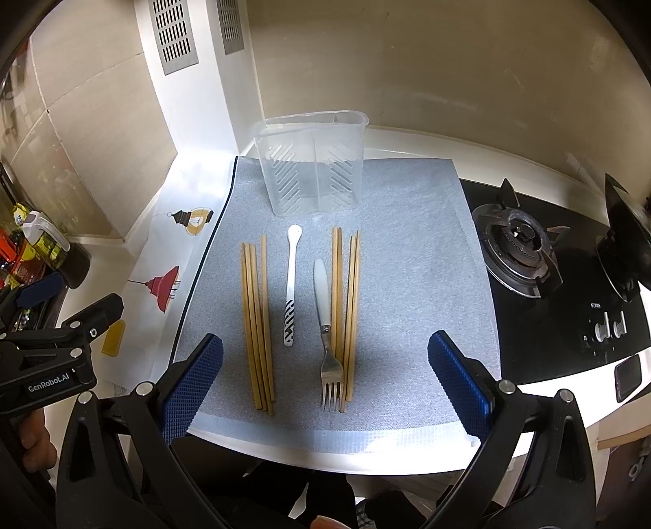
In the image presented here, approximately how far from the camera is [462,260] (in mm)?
288

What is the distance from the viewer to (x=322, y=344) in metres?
0.271

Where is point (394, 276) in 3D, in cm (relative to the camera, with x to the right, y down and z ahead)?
(9.0, 1.2, 31.1)

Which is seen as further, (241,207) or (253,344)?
(241,207)

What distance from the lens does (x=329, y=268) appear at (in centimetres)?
32.8

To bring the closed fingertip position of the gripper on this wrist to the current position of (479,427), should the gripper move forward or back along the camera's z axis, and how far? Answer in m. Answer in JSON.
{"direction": "back", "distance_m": 0.072}

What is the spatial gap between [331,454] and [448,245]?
29.2 centimetres

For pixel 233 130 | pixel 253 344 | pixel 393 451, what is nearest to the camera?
pixel 393 451

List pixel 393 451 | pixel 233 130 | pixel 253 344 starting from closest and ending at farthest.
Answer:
pixel 393 451, pixel 253 344, pixel 233 130

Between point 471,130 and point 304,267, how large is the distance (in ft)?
1.511

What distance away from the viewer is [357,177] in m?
0.339

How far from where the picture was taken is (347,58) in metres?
0.341

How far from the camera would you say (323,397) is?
23.5cm

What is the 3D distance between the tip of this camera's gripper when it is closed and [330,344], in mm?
145

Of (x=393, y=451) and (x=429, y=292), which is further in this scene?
(x=429, y=292)

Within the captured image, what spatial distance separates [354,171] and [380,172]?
12.0 centimetres

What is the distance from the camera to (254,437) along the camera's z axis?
212mm

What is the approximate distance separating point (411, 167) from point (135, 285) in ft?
1.696

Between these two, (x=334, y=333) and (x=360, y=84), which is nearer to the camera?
(x=334, y=333)

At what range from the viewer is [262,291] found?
0.310 meters

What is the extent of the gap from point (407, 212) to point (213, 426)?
39.0cm

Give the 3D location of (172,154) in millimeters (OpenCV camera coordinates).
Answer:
(-298, -222, 390)

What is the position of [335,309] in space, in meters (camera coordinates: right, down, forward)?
(0.014, 0.049, 0.291)

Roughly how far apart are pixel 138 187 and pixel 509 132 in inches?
29.40

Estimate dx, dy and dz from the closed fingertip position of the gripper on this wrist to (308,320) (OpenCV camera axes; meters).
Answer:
(-0.020, 0.025, 0.159)

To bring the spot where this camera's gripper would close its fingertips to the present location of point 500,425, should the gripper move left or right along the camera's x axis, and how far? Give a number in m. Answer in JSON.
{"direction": "right", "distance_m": 0.048}

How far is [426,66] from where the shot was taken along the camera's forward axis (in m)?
0.321
